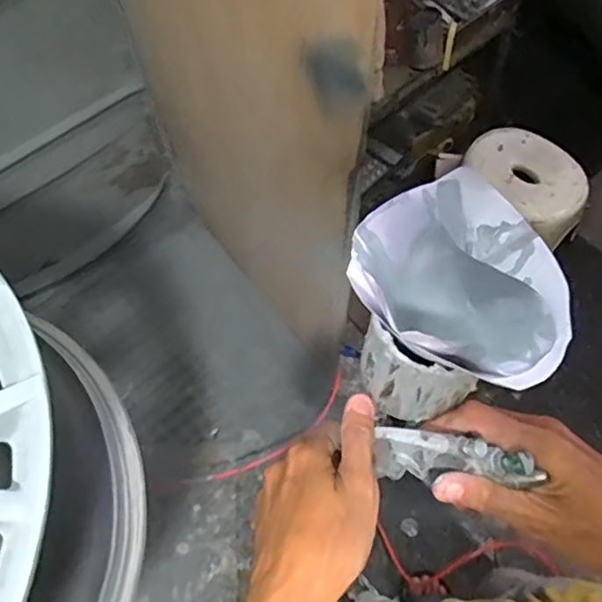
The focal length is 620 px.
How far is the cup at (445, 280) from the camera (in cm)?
36.8
